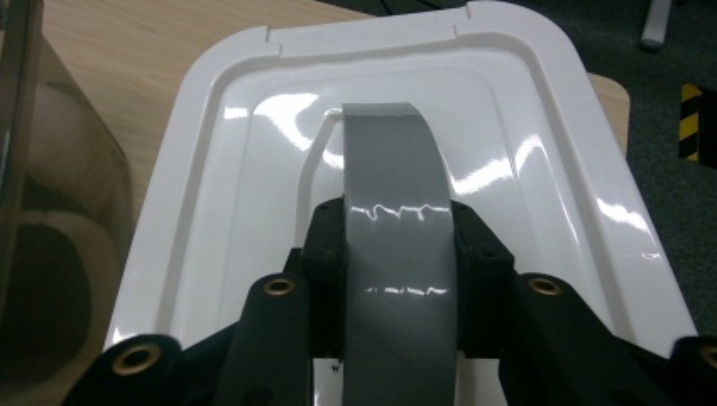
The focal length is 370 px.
extra camera distance the spot at pixel (680, 76) compared to the spot at pixel (655, 296)	1.197 m
the spot at pixel (533, 298) observed depth	0.066 m
3D distance between the spot at pixel (655, 296) and the spot at pixel (541, 286)	0.042 m
measured depth of the spot at pixel (487, 300)	0.073 m
camera range to the spot at pixel (638, 252)	0.092 m
the spot at pixel (164, 97) depth estimate	0.331 m
3D dist the spot at pixel (638, 252) to the spot at pixel (680, 76)	1.664 m
